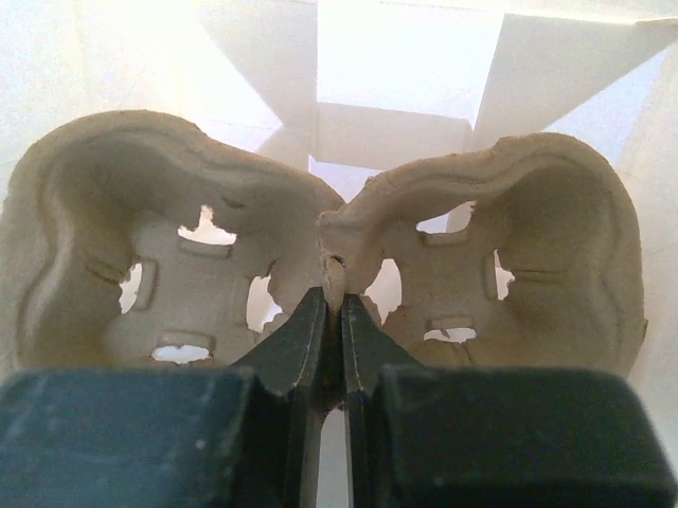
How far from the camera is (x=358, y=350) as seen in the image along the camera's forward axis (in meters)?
0.09

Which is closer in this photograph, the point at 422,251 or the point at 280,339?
the point at 280,339

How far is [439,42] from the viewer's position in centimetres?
25.1

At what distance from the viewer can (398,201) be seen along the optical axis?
13.6cm

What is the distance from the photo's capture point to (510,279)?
173mm

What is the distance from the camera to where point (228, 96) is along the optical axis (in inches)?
10.78

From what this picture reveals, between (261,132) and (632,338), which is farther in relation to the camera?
(261,132)

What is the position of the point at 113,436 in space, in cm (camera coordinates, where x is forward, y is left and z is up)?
(3.1, 1.7, -1.4)

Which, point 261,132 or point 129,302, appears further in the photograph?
point 261,132

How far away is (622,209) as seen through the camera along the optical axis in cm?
13.9

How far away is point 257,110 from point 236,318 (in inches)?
6.22

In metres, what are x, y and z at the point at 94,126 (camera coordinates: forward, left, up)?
(0.136, 0.081, 0.042)

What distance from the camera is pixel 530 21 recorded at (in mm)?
242

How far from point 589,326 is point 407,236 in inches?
2.87

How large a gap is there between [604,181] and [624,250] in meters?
0.03

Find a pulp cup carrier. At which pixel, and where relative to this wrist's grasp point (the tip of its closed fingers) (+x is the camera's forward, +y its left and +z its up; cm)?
[128, 191], offset (0.4, 7.6, 4.1)

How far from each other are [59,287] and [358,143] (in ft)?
0.62

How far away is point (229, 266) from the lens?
173mm
